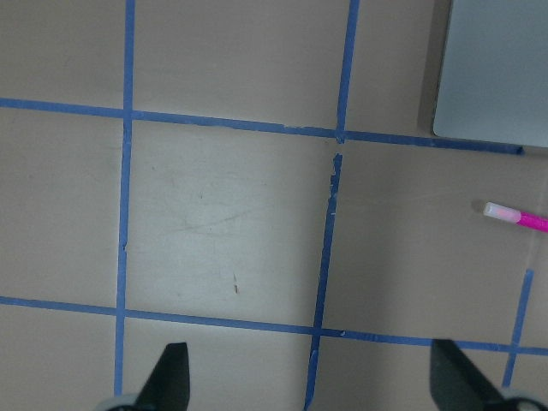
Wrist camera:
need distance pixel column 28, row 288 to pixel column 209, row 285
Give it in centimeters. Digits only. 22.4
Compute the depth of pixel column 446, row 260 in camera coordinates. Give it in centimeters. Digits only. 46.9
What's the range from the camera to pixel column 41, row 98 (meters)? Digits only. 0.449
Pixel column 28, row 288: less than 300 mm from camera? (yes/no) No.
